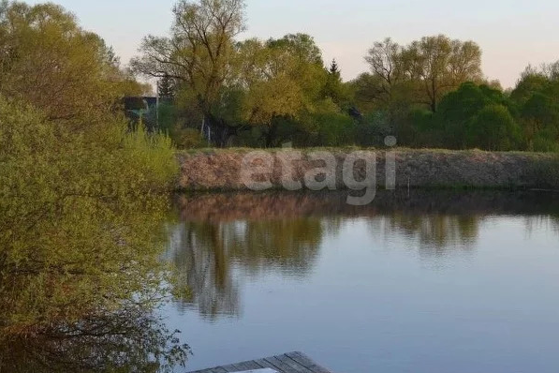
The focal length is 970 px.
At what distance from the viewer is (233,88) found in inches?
2197

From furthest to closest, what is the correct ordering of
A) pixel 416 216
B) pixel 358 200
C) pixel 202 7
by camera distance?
pixel 202 7, pixel 358 200, pixel 416 216

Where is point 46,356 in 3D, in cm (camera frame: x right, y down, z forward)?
(-340, 248, 1437)

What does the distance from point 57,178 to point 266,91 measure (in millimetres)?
40719

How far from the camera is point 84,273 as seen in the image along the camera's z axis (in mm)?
14110

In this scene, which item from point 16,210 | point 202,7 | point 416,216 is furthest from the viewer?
point 202,7

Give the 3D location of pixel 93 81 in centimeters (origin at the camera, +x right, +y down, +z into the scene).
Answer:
(-678, -384, 3554)

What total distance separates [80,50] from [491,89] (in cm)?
2747

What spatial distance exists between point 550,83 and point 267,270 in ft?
130

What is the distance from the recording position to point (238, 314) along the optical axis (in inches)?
694

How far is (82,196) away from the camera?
14296 millimetres

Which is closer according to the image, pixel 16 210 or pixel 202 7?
pixel 16 210

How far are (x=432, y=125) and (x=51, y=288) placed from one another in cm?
4493

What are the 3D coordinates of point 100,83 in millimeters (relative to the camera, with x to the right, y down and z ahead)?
(-6649, -3820, 36286)

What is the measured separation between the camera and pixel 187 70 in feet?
184

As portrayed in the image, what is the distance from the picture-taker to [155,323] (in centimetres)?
1676

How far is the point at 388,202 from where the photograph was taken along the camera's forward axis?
41809 millimetres

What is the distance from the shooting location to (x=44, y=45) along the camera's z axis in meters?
38.2

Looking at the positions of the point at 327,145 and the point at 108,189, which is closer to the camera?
the point at 108,189

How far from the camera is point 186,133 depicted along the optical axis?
5229cm

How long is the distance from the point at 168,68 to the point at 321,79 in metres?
9.71

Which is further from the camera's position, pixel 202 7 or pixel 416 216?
pixel 202 7

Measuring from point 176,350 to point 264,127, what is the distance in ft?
138
